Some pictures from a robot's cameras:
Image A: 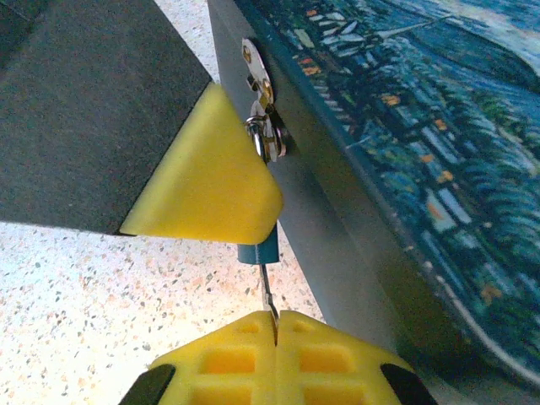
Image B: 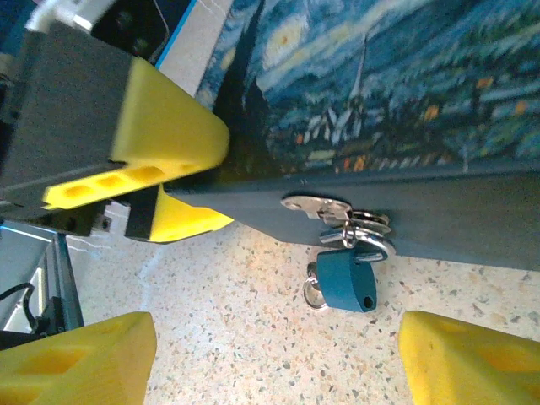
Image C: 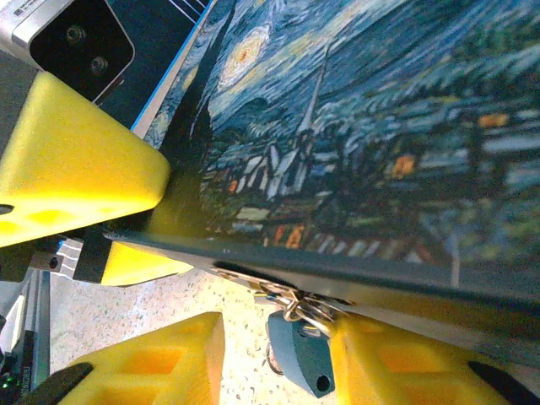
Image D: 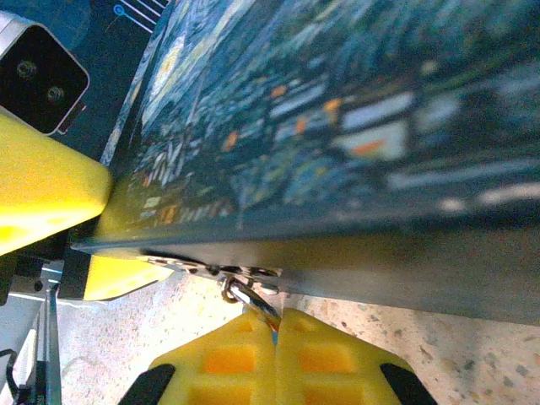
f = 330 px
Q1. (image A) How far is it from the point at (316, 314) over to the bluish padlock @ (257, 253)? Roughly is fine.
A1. The distance is about 64 millimetres.

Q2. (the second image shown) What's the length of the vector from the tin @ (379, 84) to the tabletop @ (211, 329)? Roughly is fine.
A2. Around 174 millimetres.

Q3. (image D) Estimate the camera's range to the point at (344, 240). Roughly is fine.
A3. Looks like 32 millimetres.

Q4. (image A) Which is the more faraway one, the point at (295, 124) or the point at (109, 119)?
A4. The point at (295, 124).

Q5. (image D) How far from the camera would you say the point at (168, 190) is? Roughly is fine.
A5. Close to 63 millimetres.

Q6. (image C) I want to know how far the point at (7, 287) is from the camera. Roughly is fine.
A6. 576 millimetres from the camera.

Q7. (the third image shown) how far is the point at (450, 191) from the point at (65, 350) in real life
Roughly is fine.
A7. 371 millimetres

